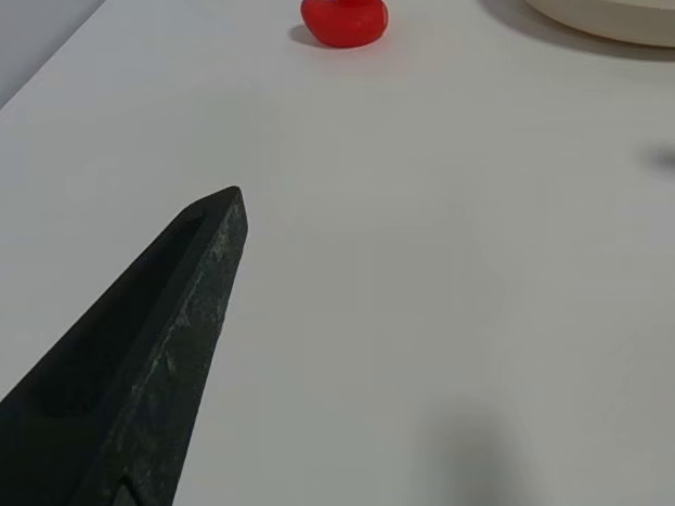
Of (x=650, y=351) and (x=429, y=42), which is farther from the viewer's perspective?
(x=429, y=42)

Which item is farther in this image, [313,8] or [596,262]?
[313,8]

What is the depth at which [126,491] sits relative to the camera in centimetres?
8.1

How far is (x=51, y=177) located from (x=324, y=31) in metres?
0.166

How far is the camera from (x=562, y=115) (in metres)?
0.335

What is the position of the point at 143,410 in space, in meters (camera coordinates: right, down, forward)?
(-0.022, 0.018, 0.085)

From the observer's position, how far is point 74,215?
0.319m

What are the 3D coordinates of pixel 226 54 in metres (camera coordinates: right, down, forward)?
(-0.063, -0.117, 0.418)

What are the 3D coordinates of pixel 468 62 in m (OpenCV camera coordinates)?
(0.075, -0.108, 0.384)

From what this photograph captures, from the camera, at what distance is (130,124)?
37.1 centimetres

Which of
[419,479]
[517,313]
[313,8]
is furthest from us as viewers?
[313,8]

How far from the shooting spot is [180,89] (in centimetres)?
39.3

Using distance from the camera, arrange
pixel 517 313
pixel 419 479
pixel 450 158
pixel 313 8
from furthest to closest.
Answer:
pixel 313 8 → pixel 450 158 → pixel 517 313 → pixel 419 479

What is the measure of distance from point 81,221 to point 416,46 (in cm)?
20.8

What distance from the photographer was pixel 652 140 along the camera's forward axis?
31.4 cm

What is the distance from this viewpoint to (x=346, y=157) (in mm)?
331

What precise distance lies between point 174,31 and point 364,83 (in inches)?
5.61

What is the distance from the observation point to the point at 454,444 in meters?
0.213

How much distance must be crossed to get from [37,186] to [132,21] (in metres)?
0.173

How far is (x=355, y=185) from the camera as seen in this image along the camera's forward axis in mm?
315

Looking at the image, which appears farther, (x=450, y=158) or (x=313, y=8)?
(x=313, y=8)

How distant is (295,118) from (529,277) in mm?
157

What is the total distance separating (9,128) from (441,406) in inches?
10.88
